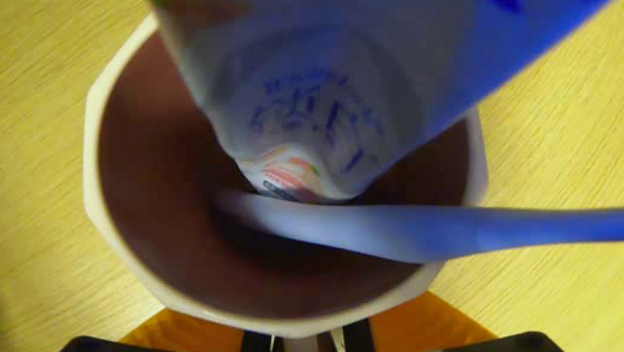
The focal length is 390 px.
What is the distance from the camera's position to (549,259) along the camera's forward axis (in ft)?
0.582

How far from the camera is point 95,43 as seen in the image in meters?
0.179

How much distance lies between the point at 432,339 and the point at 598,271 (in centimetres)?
16.3

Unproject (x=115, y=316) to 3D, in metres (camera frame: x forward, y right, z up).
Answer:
(0.170, -0.098, -0.089)

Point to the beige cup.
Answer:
(158,268)

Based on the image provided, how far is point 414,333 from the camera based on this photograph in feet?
0.309

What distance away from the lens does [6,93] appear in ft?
0.577

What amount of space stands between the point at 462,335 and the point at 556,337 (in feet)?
0.490

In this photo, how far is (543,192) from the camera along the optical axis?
0.180m

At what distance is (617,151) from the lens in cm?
18.2

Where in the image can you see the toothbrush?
[493,226]

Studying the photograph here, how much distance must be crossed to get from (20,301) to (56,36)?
183 millimetres

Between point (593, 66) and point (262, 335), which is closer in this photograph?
point (262, 335)

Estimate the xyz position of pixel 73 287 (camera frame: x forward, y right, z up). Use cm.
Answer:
(17.1, -12.3, -7.6)

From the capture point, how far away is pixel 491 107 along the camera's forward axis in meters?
0.183

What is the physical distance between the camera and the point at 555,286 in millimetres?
177

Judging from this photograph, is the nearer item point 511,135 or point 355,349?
point 355,349

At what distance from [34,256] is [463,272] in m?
0.224
